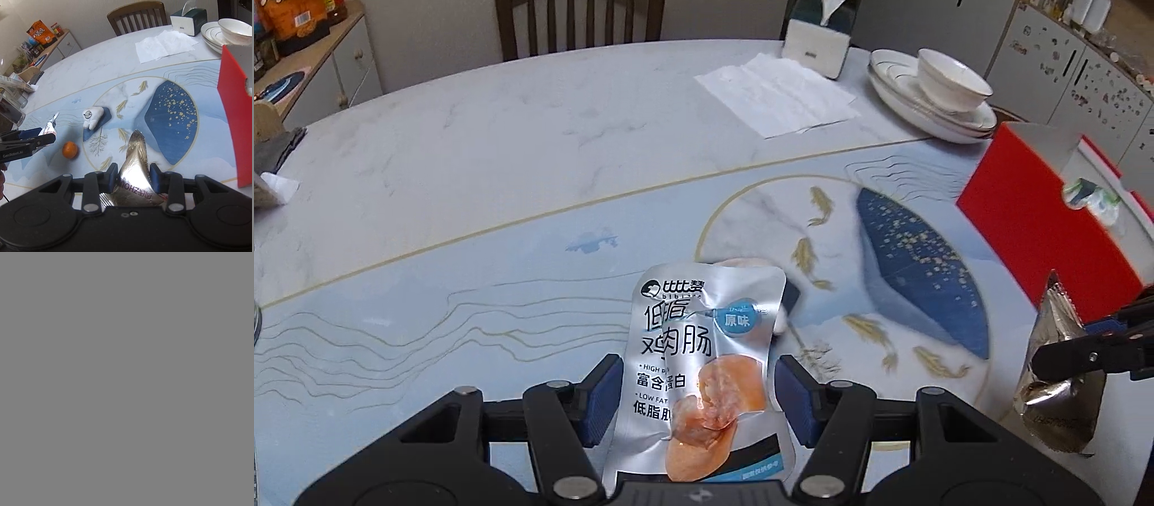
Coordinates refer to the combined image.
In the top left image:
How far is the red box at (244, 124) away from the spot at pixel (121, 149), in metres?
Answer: Best guess: 0.207 m.
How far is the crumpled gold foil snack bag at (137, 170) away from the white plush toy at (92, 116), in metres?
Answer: Best guess: 0.205 m.
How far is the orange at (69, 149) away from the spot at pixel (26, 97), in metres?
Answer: Best guess: 0.504 m.
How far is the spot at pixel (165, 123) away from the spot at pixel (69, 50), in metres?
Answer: Best guess: 1.080 m.
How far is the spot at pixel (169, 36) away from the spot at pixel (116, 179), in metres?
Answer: Best guess: 0.464 m.
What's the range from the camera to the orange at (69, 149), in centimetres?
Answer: It's about 27.4 cm away.
